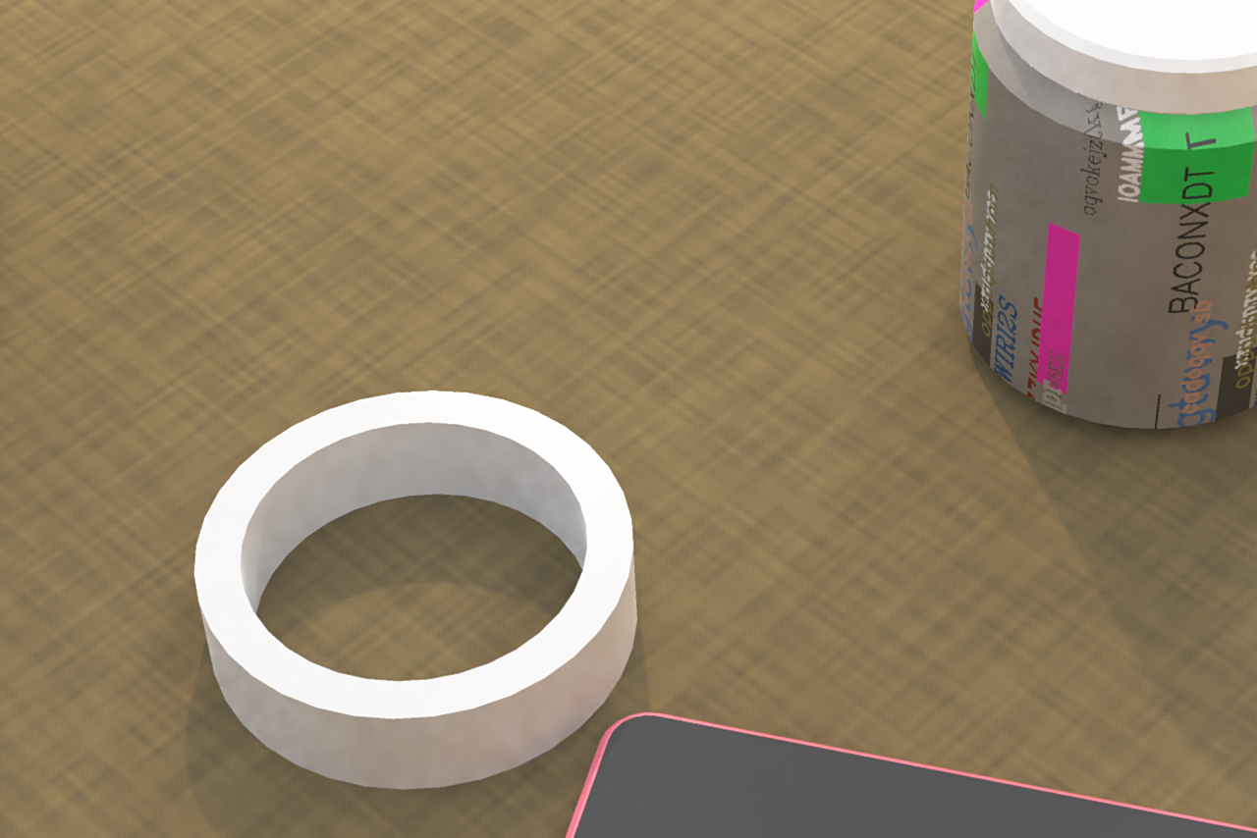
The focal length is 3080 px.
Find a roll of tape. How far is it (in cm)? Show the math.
Position in the image: (441, 710)
Edges: (199, 603), (633, 577)
Span in pixels = sqrt((633 - 199)^2 + (603 - 577)^2) = 435 px
Actual span ≈ 9.4 cm
Depth = focal length * actual span / span in pixels = 3080 * 9.4 / 435 = 66.6 cm
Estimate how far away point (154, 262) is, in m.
0.775
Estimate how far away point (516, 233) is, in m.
0.777
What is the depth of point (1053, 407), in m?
0.718
